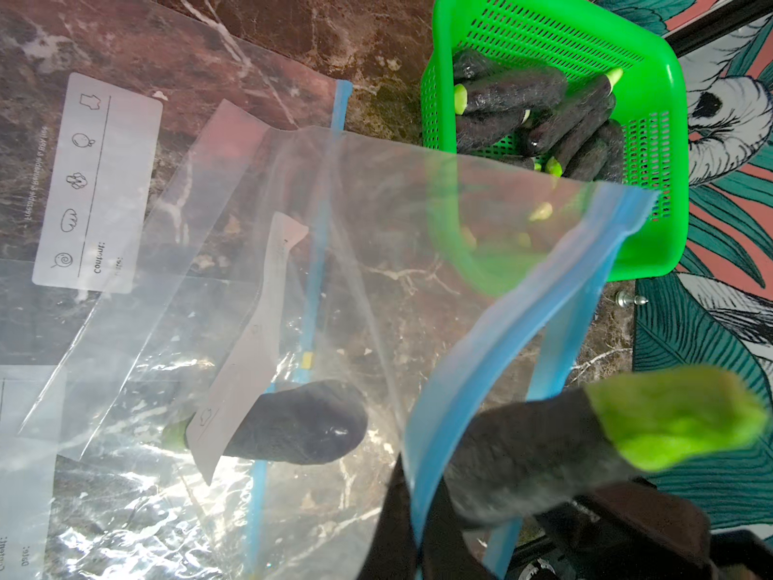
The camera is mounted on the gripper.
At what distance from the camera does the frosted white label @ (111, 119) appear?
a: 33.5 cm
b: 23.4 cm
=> b: 23.4 cm
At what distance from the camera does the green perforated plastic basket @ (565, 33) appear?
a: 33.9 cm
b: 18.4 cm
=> a: 33.9 cm
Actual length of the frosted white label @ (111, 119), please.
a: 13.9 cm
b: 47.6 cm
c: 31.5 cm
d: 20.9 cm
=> a: 13.9 cm
